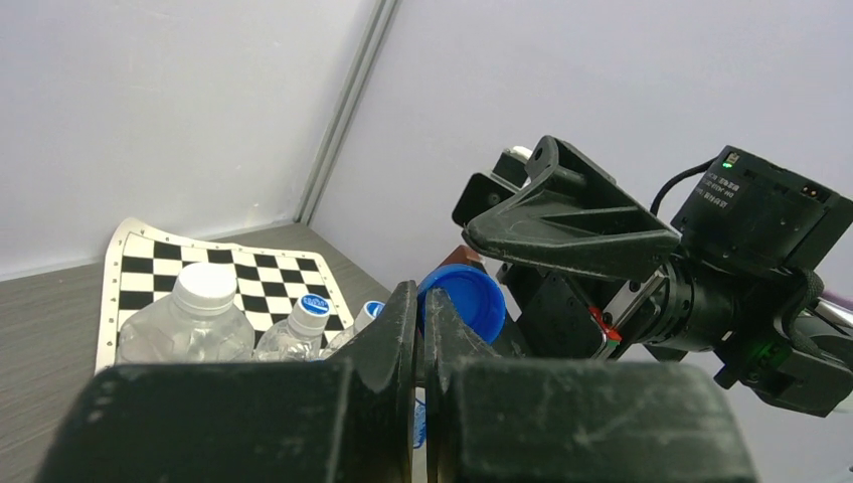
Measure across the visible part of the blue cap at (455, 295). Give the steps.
True size ≈ 3.0 cm
Edge pixels: (420, 283), (505, 314)
Size in pixels = √((505 - 420)² + (314 - 283)²) = 90 px
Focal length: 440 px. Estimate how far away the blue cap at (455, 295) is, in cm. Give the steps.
Depth = focal length × true size / size in pixels = 440 × 3.0 / 90 = 14.7 cm
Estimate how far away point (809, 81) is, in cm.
52.5
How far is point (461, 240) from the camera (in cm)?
78.0
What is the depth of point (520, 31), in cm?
67.4
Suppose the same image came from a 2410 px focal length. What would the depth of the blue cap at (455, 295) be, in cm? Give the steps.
Depth = focal length × true size / size in pixels = 2410 × 3.0 / 90 = 80.3 cm
